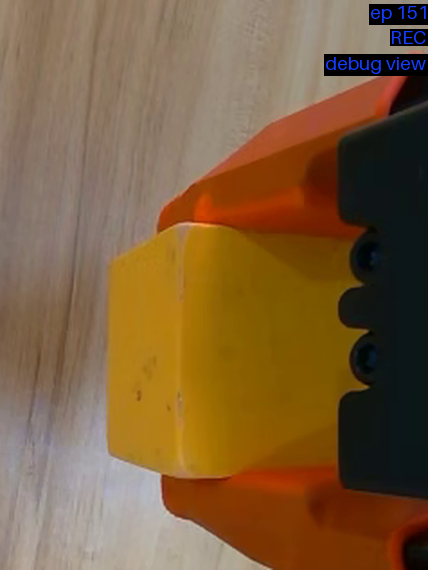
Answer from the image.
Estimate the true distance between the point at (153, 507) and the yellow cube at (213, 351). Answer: Approximately 0.131 m.
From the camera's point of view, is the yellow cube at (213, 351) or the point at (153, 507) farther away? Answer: The point at (153, 507).
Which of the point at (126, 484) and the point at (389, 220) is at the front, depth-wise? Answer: The point at (389, 220).
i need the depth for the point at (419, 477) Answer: Approximately 0.074 m.
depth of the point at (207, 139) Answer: Approximately 0.252 m.
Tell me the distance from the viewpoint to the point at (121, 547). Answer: Approximately 0.225 m.
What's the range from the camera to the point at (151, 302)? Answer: Approximately 0.127 m.
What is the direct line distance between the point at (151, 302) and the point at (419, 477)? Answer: Approximately 0.065 m.
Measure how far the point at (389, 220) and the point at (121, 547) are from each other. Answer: Approximately 0.179 m.
